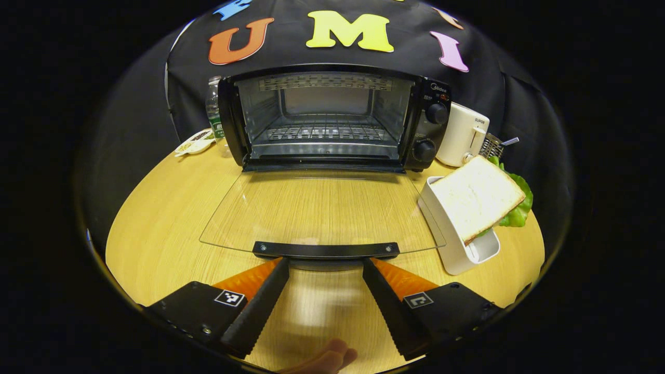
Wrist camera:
What's the as-the-crow-flies distance from the door handle at (326, 250) to the spot at (277, 167)? Answer in cm. No need to be exact. Just the number.
=> 17
Q: distance between the spot at (357, 242) and the spot at (439, 202)? Answer in cm. No need to be exact. Just the number.
=> 11
At what distance from the camera does the door handle at (326, 250) appear? Answer in cm. No need to be exact. Just the number.
=> 15
Looking at this photo, would you say the spot at (217, 261) is nearer to the camera than the spot at (277, 167)?
=> yes
Estimate the camera's range to the spot at (439, 202). Answer in cm. No need to be exact. Just the number.
=> 17
Relative to the spot at (357, 242), how far back does the spot at (392, 105) sit? Answer in cm. No need to be exact. Just the number.
=> 6
What is the distance between the camera and the spot at (293, 273)? Answer in cm. No need to be exact. Just the number.
=> 15
Find the depth of the spot at (373, 212). Answer in cm. No need to be exact. Just the number.
=> 22
